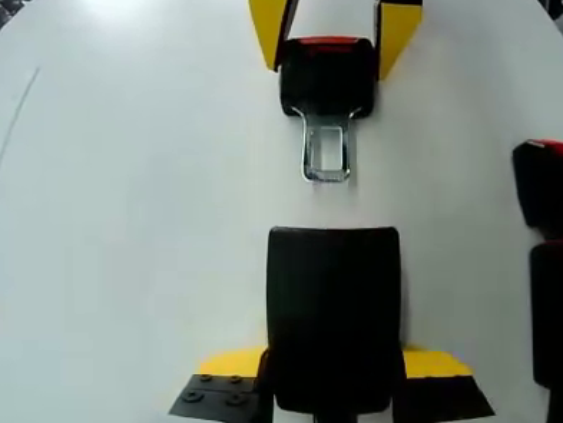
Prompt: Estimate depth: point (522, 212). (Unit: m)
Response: The estimated depth of point (522, 212) from the camera is 0.122 meters.

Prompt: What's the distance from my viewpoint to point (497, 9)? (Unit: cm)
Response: Point (497, 9) has a depth from the camera of 16.6 centimeters.

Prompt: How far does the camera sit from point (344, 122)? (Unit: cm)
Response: The distance from the camera to point (344, 122) is 14.0 centimeters.

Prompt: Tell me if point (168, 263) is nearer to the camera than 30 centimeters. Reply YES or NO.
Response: YES.

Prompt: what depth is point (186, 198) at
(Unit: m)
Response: The depth of point (186, 198) is 0.156 meters.

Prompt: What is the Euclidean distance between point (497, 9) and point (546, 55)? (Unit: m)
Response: Taking depth into account, point (497, 9) and point (546, 55) are 0.060 meters apart.

